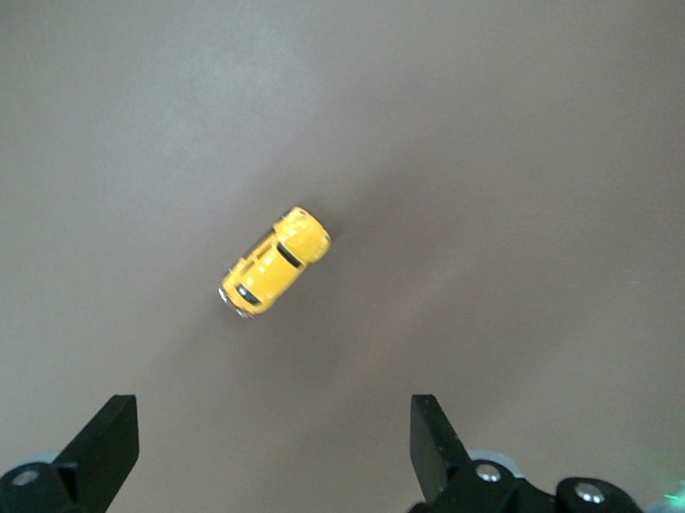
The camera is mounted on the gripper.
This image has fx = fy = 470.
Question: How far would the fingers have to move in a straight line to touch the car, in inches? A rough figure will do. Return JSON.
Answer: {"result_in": 9}

